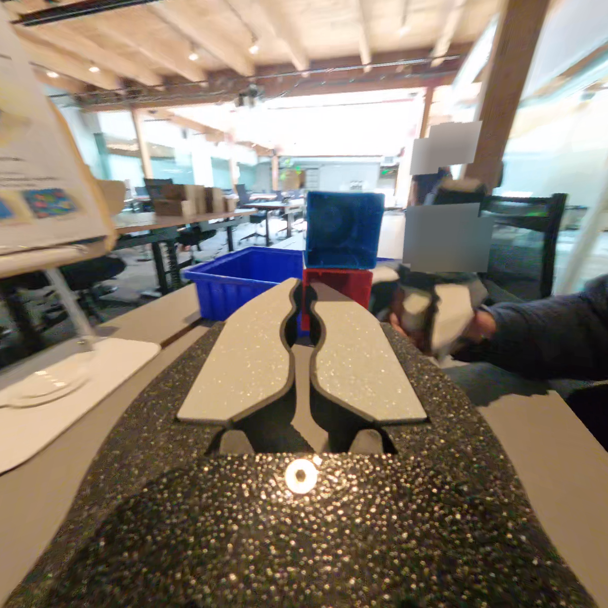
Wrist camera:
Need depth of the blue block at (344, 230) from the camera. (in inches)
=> 4.5 in
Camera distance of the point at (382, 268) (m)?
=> 0.274 m
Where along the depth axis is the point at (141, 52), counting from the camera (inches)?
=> 187.7 in
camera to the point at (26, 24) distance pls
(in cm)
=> 352.6 cm
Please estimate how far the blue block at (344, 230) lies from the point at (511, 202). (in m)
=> 1.262 m
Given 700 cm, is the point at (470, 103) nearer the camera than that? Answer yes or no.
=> Yes
